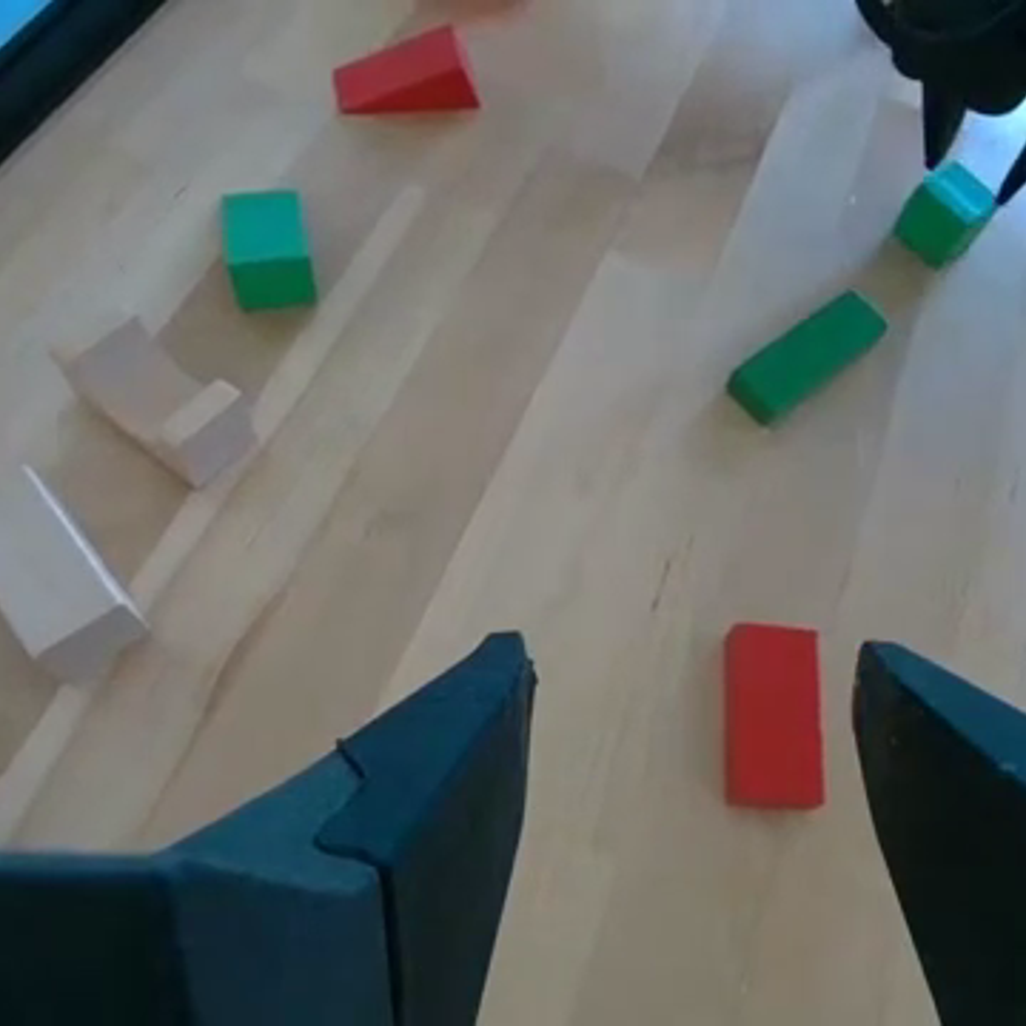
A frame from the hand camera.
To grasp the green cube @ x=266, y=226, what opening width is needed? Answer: 3.0 centimetres.
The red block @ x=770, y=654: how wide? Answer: 3.2 centimetres.
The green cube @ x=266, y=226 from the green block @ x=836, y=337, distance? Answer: 24.1 centimetres.
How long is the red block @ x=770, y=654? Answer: 6.2 centimetres.
